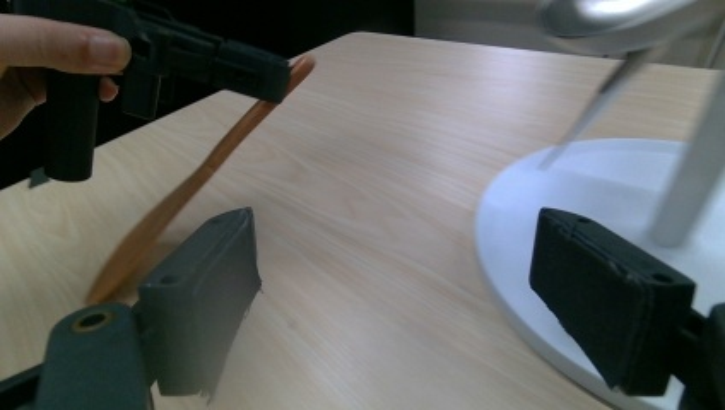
At what distance from the camera does pixel (575,270) appear in centimeters? -> Somewhere near 8.1 centimetres.
What's the length of the vector from pixel (40,347) to pixel (158,286) in centimeters? -> Approximately 24.6 centimetres.
Checking: how far is pixel (158,286) from my camera right now in centimeters? -> 6.3 centimetres, roughly.
Determine the distance from pixel (214,299) to pixel (418,53). Answer in centimeters. -> Approximately 51.5 centimetres.
Let me know the depth of pixel (654,105). Answer in centimeters. -> Around 32.2 centimetres.
Which is nearest the camera out of pixel (214,299) and pixel (589,154)? -> Going with pixel (214,299).
Find the distance between pixel (40,347) and the camera. Answer in centimeters. -> I'd estimate 23.0 centimetres.
Could you tell me how far apart pixel (589,154) and pixel (654,105) really are in centimeters? -> Roughly 11.4 centimetres in a straight line.
